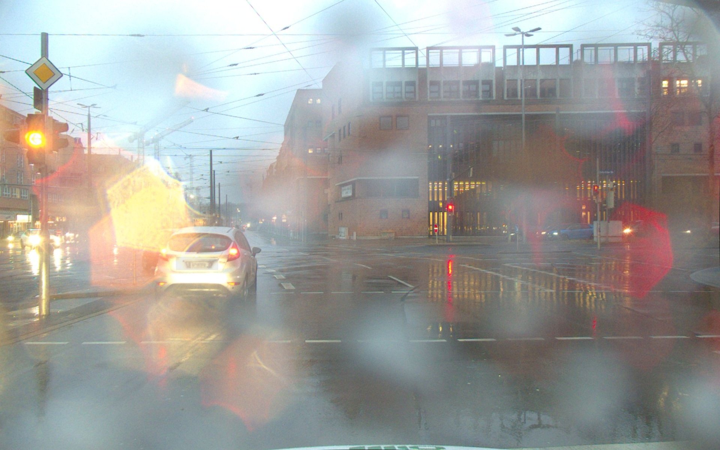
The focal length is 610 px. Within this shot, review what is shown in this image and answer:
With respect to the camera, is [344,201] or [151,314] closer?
[151,314]

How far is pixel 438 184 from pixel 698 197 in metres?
28.0

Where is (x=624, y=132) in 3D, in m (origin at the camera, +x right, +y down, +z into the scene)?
(19.77, -6.47, 46.27)

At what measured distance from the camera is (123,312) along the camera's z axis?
10.7 metres

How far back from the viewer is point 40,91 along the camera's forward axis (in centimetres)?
1018

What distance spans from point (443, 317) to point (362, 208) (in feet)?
187

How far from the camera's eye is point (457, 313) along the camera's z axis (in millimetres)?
10527

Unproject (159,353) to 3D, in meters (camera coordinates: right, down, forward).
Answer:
(-3.59, 2.19, 10.53)

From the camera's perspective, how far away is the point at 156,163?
10987mm

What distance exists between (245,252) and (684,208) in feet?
215

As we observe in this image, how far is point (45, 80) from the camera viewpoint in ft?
33.6

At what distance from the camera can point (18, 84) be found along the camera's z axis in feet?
33.0

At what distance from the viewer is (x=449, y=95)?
66.7 m

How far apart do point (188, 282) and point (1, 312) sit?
3.19m

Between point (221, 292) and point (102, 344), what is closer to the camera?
point (102, 344)

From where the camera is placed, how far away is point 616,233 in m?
43.6

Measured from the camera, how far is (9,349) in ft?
23.6

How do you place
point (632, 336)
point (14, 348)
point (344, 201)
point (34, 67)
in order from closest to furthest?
1. point (14, 348)
2. point (632, 336)
3. point (34, 67)
4. point (344, 201)

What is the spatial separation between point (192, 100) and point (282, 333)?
4.93 metres

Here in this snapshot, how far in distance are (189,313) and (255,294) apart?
118cm

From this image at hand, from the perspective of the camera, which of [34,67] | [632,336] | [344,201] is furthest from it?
[344,201]

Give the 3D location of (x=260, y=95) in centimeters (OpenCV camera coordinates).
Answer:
(-368, -417, 2105)

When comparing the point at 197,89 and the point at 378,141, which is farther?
the point at 378,141
